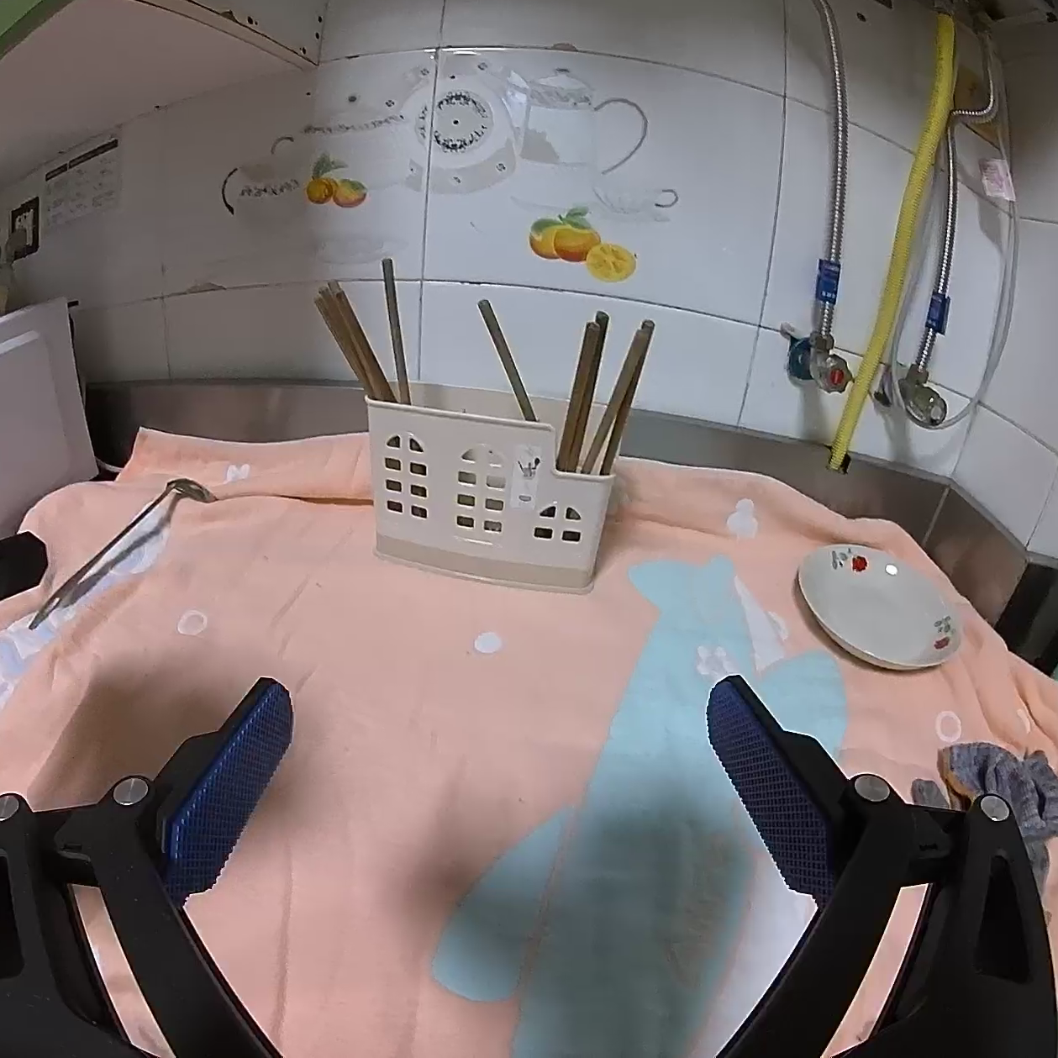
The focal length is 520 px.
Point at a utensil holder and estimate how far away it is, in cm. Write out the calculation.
Location: (471, 498)
Opposite edges: (372, 482), (605, 514)
Apparent size = sqrt((605 - 372)^2 + (514 - 482)^2) = 235 px
Real size ≈ 18.7 cm
Distance from the camera = focal length * real size / apparent size = 520 * 18.7 / 235 = 41.4 cm
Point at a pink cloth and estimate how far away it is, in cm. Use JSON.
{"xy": [457, 710], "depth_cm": 31.5}
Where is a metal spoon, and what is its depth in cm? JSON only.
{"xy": [182, 486], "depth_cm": 45.7}
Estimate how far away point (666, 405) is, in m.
0.49
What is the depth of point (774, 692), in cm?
33.4
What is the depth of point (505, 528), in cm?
40.3
